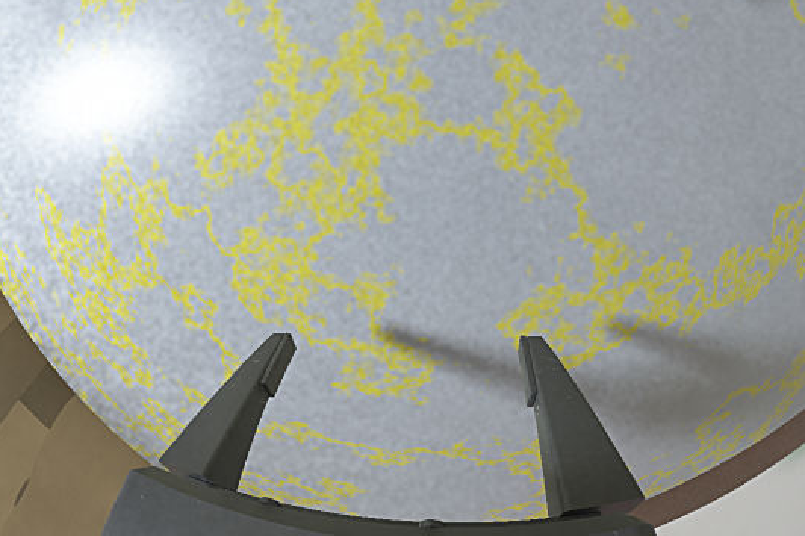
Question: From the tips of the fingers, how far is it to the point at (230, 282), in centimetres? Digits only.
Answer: 8.7

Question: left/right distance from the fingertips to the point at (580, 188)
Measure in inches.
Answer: right 2.6

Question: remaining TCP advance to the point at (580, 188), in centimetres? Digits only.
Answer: 3.0

